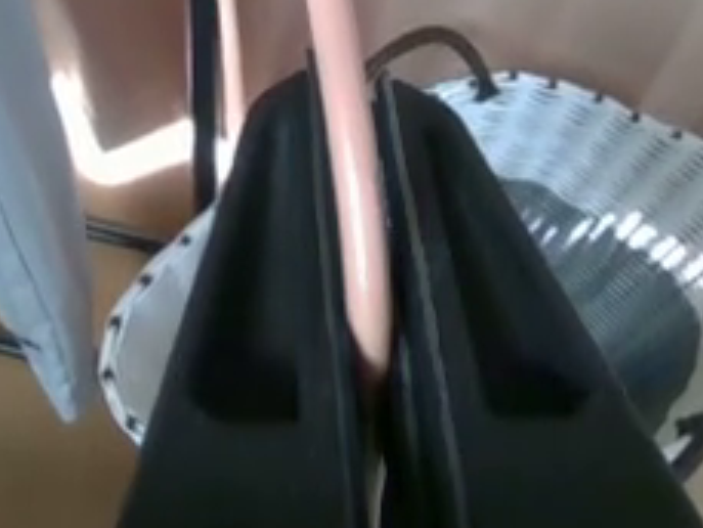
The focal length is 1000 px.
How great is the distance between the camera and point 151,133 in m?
1.18

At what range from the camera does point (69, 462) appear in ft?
3.44

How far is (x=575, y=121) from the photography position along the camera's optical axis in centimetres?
82.6

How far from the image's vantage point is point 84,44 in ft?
3.30

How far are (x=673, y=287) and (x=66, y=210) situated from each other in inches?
20.90

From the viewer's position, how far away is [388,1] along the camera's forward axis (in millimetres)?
923

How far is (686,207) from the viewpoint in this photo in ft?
2.79

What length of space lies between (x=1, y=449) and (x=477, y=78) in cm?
62.6

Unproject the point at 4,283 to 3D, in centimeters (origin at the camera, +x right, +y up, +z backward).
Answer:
(-23.1, -1.4, -65.9)

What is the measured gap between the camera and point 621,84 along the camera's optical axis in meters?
0.98

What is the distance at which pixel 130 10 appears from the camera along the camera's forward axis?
96.4cm

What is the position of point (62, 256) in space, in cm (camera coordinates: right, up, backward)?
(-18.9, 0.5, -64.9)

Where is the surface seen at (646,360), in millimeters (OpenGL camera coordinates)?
(264, -85, -940)

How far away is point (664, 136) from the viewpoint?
2.632ft
